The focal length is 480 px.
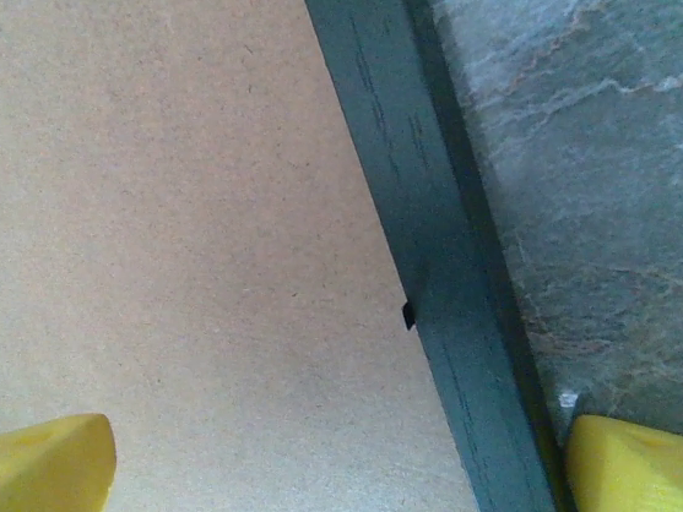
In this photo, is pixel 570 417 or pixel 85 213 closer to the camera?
pixel 570 417

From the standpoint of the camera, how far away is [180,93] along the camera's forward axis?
10.6 centimetres

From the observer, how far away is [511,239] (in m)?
0.087

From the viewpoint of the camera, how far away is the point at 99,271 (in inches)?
5.41

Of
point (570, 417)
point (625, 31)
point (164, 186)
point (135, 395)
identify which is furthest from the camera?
point (135, 395)

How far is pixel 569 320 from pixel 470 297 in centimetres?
1.9

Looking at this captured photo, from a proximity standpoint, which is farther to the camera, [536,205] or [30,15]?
[30,15]

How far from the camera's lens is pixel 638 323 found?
0.082 metres

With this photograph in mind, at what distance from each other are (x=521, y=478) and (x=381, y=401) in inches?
1.29

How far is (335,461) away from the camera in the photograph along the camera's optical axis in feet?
0.402

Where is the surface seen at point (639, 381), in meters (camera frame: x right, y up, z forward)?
(0.053, -0.023, 0.085)

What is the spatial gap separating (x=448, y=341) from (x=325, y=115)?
0.050m

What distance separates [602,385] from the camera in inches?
3.47

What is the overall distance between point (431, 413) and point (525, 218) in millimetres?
48

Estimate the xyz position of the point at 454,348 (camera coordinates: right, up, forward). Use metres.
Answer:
(0.021, -0.018, 0.091)

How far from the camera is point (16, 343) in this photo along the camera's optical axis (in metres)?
0.169

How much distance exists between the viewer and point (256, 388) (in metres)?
0.126

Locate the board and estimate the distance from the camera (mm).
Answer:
[162,213], 120 mm
